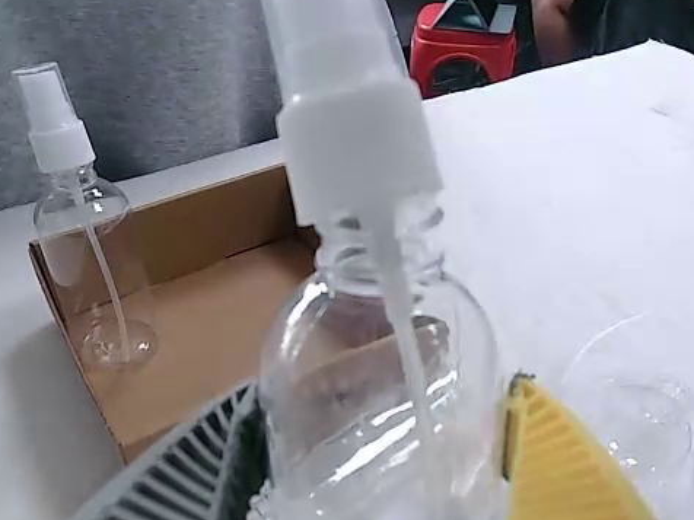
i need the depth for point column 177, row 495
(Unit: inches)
Approx. 3.6 in.
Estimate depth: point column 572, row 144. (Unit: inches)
Approx. 21.6 in.
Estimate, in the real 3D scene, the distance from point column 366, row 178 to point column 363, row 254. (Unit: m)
Approx. 0.013 m.
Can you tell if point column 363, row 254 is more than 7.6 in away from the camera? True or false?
False.
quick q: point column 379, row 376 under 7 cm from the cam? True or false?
False.
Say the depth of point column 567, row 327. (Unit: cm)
Approx. 37.6 cm.
